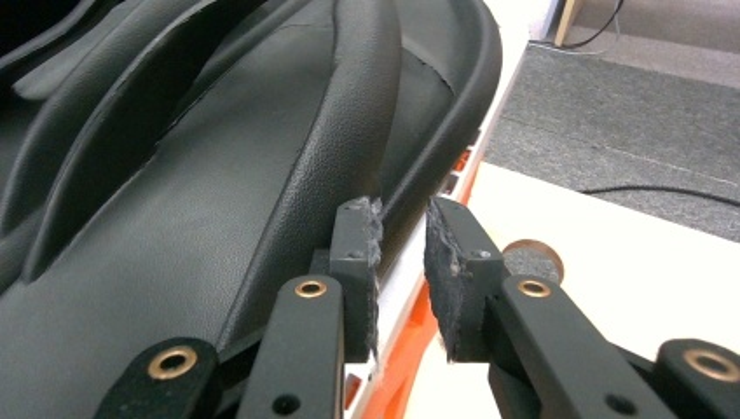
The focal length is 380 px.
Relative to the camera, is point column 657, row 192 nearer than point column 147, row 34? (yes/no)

no

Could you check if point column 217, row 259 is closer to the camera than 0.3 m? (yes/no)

yes

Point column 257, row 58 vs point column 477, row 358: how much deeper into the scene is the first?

0.099 m

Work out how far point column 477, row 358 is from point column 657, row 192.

1.185 m

